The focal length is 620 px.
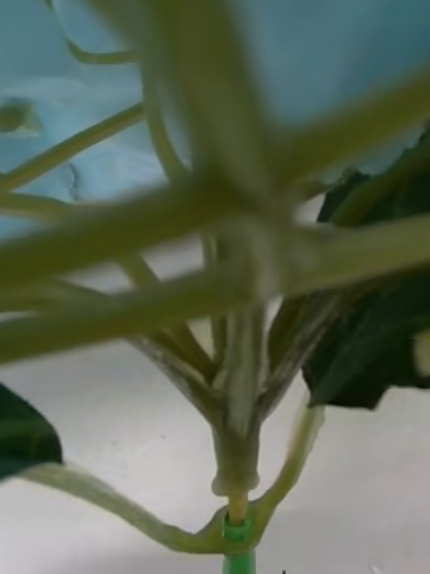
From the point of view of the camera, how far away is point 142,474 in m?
0.122

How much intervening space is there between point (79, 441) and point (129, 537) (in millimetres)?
24

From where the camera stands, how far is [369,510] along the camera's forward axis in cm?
12.8

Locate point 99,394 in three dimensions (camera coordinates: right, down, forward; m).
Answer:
(-0.021, 0.020, 0.115)

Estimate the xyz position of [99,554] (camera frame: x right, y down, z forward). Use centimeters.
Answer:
(-2.4, 5.5, 12.7)

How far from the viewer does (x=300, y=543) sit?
5.10 inches

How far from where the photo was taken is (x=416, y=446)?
0.123m

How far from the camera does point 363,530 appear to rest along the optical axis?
12.9cm

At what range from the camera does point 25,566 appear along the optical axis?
127 mm

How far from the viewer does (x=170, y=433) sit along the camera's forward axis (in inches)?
4.67

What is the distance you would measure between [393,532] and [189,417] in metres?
0.053

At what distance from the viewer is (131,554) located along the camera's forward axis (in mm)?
128

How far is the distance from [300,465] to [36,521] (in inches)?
2.11

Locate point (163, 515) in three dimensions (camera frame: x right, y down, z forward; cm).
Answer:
(-1.0, 4.6, 12.5)

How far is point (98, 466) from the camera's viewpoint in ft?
0.397
